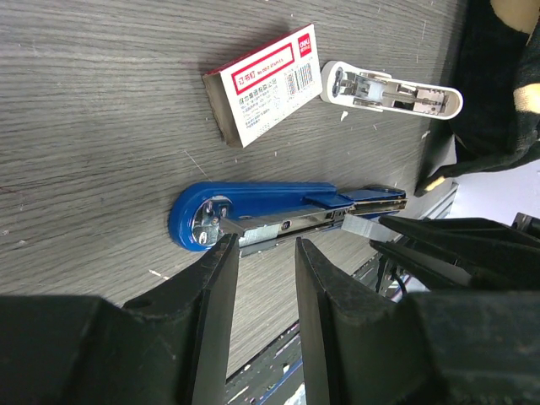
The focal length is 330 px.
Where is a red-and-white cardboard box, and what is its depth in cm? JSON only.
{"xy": [256, 90], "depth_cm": 15.7}
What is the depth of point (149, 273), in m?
0.165
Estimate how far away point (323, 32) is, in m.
0.208
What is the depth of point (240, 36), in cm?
16.0
